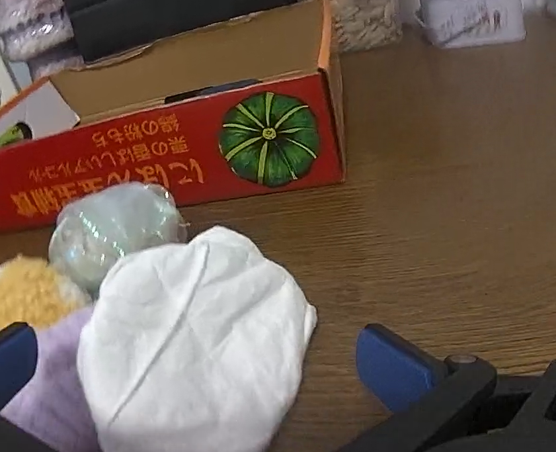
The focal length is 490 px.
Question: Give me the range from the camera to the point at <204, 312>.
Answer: I'd say 0.166 metres.

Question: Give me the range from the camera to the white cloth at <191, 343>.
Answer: I'd say 0.155 metres.

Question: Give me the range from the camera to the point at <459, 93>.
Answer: I'd say 0.355 metres.

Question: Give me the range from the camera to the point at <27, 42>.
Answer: I'd say 0.515 metres.

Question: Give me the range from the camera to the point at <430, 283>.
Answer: I'd say 0.208 metres.

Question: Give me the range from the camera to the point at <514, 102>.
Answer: I'd say 0.324 metres.

